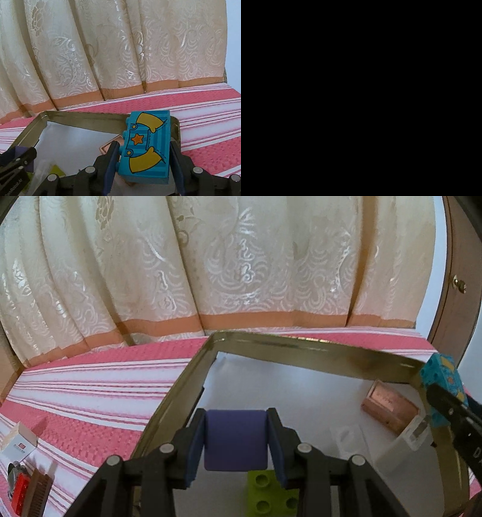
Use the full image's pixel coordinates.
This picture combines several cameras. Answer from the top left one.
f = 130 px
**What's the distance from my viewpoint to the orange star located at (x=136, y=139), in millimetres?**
105

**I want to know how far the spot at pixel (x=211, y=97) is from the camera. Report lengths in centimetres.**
27.4

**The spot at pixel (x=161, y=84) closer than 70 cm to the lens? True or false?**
true

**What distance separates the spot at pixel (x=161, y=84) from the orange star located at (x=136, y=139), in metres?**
0.252

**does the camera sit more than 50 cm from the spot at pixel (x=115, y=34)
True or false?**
false

